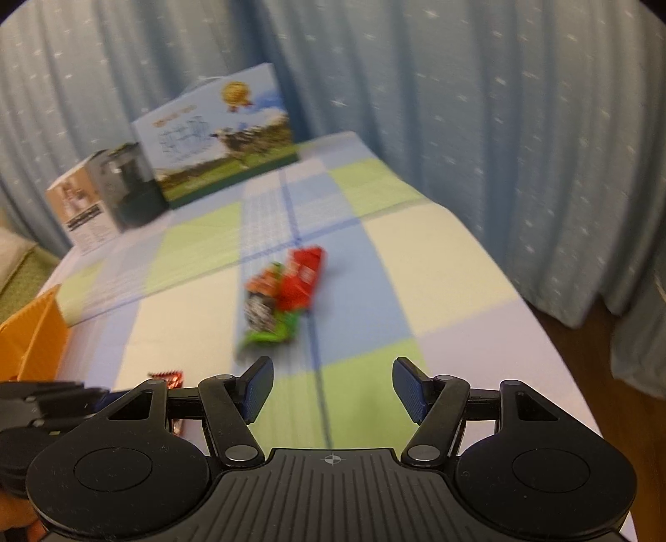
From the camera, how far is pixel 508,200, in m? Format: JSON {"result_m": 0.808}
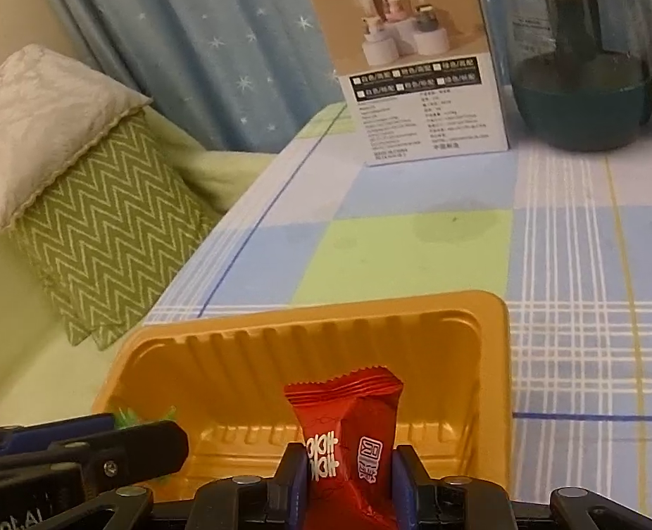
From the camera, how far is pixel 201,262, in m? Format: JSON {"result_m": 0.463}
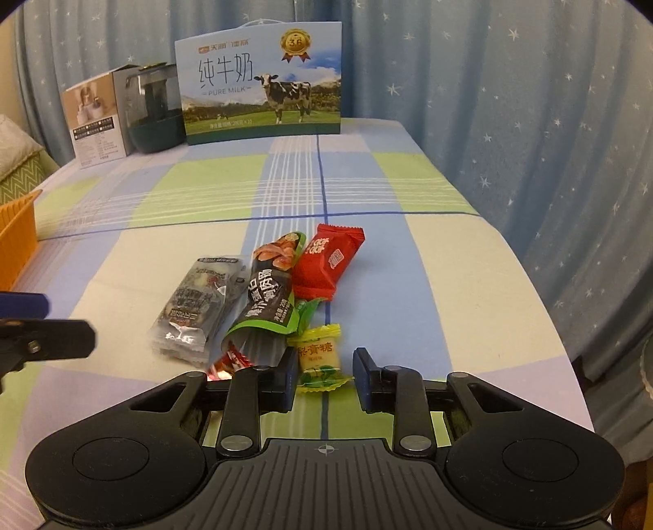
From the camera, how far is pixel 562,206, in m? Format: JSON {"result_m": 0.651}
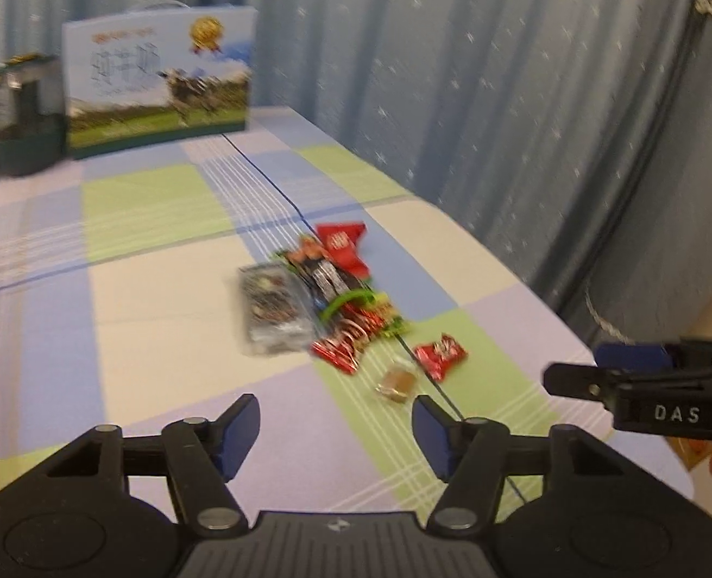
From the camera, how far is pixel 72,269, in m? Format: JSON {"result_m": 0.299}
